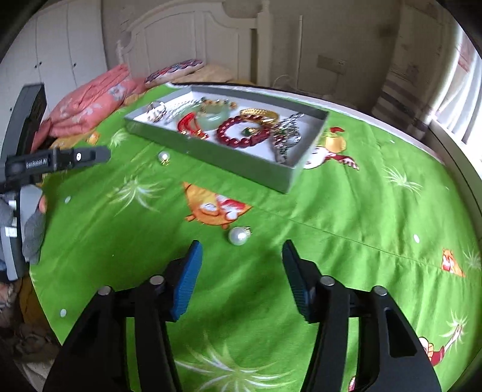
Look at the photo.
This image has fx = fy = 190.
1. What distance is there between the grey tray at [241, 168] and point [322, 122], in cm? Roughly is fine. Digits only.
16
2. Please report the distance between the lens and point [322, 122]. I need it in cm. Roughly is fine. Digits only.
24
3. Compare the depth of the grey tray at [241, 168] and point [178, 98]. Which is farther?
point [178, 98]
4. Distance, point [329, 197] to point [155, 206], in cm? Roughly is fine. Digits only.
17
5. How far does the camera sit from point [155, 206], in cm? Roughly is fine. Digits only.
16
